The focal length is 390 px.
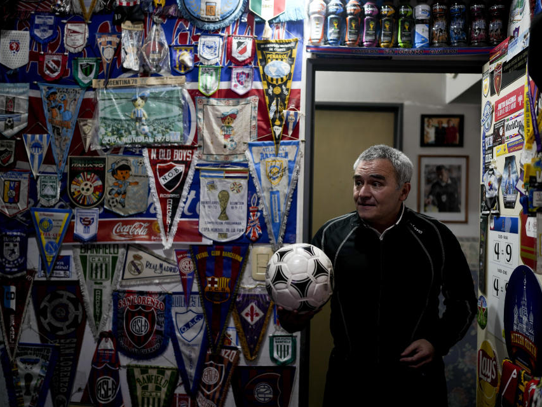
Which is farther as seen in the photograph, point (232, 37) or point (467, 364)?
point (467, 364)

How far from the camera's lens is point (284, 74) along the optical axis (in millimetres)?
2296

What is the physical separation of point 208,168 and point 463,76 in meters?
2.09

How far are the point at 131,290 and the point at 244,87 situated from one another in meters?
1.38

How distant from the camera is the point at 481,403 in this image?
209cm

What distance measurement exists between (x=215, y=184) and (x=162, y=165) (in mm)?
337

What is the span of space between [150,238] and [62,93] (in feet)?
3.38

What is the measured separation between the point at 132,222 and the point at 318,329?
181 cm

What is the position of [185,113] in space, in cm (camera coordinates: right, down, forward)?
(-51, -54, 234)

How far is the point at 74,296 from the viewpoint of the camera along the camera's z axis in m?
2.35

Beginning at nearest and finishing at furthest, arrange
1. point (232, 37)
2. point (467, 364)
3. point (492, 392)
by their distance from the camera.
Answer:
1. point (492, 392)
2. point (232, 37)
3. point (467, 364)

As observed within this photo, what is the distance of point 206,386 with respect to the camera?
2277mm

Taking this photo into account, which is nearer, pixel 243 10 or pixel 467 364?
pixel 243 10

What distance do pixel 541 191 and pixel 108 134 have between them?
2187 millimetres

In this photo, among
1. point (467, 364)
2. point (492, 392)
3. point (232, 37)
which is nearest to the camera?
point (492, 392)

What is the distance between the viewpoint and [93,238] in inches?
92.4

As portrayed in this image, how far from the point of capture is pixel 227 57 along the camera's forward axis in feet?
7.64

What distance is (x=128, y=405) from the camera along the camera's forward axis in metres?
2.32

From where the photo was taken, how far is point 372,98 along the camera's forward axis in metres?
3.36

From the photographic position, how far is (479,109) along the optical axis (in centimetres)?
332

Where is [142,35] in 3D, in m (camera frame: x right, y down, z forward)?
(-0.77, -1.01, 2.35)

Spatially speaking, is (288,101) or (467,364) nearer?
(288,101)

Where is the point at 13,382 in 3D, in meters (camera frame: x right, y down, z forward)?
(-1.55, 1.07, 2.35)
